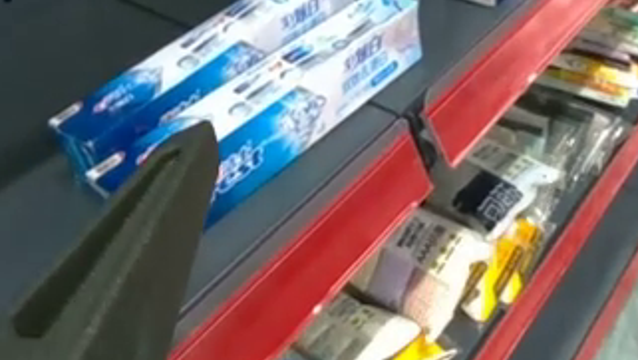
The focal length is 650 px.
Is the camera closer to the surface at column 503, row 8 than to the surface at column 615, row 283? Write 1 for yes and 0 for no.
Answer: 1
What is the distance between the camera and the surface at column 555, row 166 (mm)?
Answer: Measured from the camera, the surface at column 555, row 166 is 845 mm away.
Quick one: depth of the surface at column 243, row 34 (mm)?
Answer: The picture puts the surface at column 243, row 34 at a depth of 372 mm.
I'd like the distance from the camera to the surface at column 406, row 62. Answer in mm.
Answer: The estimated depth of the surface at column 406, row 62 from the camera is 385 mm.
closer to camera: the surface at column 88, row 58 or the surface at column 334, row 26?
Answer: Checking the surface at column 88, row 58 against the surface at column 334, row 26, the one with less depth is the surface at column 334, row 26.
